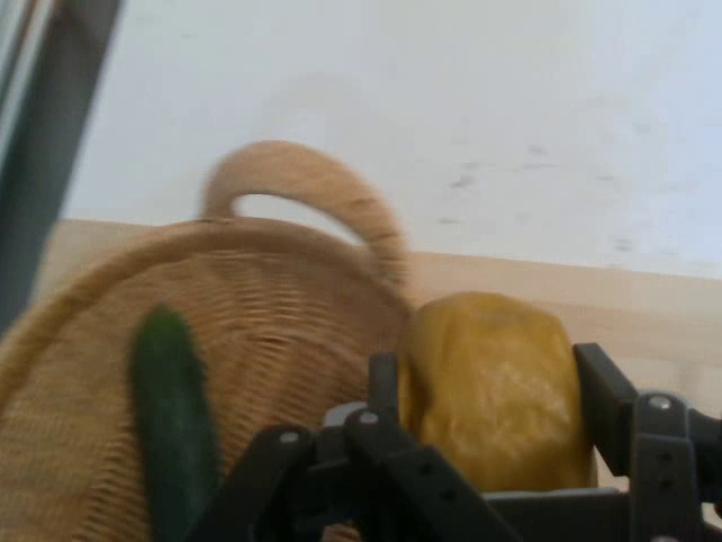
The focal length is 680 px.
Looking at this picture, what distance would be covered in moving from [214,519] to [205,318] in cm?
28.7

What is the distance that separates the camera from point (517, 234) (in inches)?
15.60

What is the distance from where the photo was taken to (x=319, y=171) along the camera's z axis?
0.287m

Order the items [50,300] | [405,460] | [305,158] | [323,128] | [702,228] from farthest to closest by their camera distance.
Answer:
[323,128] > [702,228] > [50,300] > [305,158] > [405,460]

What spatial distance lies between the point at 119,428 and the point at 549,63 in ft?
1.086

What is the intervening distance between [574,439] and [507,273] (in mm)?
236

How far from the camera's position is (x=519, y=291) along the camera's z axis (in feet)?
1.260

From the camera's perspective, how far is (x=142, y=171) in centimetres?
45.1

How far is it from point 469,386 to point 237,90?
343mm

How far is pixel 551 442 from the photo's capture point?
154 millimetres

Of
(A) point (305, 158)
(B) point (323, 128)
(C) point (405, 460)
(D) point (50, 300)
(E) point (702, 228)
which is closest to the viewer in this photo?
(C) point (405, 460)

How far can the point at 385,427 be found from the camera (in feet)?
0.432

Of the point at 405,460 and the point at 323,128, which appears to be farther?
the point at 323,128

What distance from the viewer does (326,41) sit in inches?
17.69

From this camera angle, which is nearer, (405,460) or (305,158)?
(405,460)

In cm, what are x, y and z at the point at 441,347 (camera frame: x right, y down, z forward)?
(2.0, 1.9, 17.1)

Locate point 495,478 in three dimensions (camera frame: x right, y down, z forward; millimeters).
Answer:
(29, 45, 150)

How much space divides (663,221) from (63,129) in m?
0.387

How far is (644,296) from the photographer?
0.373 metres

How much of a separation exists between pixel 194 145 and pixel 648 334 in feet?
0.978

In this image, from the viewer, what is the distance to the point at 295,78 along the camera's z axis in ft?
1.466

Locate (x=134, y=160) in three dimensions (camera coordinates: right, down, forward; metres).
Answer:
(-0.150, -0.072, 0.454)
